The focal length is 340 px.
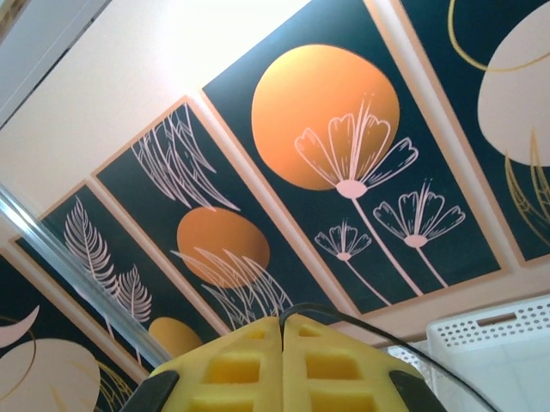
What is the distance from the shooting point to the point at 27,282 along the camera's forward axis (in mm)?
838

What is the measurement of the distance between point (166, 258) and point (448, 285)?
2.148 feet

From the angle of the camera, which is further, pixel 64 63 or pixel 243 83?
pixel 64 63

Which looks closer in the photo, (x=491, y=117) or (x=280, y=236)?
(x=491, y=117)

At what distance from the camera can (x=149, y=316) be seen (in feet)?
3.201

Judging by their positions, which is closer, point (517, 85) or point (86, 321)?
point (517, 85)

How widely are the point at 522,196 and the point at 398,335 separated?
40.2 cm

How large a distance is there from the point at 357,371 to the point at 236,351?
0.082ft

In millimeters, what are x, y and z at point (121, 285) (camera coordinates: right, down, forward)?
(-425, 211, 938)

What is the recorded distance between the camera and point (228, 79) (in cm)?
61.1

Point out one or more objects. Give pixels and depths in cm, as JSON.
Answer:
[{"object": "pale wall", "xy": [198, 34], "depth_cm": 58.6}]

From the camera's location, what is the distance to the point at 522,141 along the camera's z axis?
55.3 centimetres

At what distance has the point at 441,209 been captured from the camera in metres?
0.638

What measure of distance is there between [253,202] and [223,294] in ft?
0.960

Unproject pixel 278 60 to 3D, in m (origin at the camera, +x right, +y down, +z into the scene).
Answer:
(0.006, -0.255, 0.577)

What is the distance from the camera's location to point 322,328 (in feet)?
0.265

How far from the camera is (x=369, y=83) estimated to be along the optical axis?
563 mm

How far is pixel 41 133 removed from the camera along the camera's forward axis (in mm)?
756
